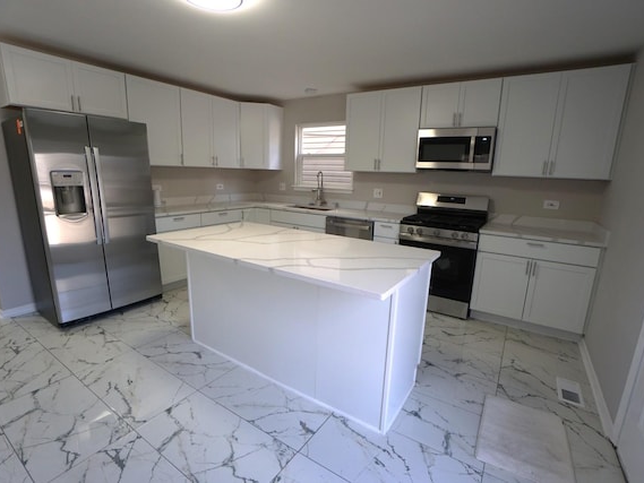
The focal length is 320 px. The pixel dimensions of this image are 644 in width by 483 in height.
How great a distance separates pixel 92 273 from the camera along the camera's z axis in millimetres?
2884

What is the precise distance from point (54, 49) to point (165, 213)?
1.63m

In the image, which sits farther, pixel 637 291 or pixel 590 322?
pixel 590 322

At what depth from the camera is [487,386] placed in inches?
84.3

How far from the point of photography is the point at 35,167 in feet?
8.18

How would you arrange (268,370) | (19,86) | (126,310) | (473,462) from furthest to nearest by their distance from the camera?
(126,310) > (19,86) > (268,370) > (473,462)

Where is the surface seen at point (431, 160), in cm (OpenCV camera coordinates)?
(114, -84, 330)

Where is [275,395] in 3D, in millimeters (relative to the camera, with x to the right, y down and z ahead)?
(-286, 959, 2026)

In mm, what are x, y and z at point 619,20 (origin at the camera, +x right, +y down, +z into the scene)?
(1875, -1389, 1975)

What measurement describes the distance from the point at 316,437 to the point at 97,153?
276 cm

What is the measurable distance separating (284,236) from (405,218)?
1567 millimetres

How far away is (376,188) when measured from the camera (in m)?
4.09

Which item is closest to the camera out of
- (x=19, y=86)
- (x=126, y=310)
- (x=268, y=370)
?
(x=268, y=370)

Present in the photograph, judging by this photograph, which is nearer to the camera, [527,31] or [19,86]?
[527,31]

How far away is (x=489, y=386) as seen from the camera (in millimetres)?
2140

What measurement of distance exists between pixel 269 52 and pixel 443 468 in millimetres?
3162

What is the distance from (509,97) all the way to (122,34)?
3266mm

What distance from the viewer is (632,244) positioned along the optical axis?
6.27 feet

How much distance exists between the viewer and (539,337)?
2.80 m

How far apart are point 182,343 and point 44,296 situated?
4.58ft

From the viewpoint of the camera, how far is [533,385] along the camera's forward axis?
216 centimetres

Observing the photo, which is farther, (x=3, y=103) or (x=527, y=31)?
(x=3, y=103)

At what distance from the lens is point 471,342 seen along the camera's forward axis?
2.71m
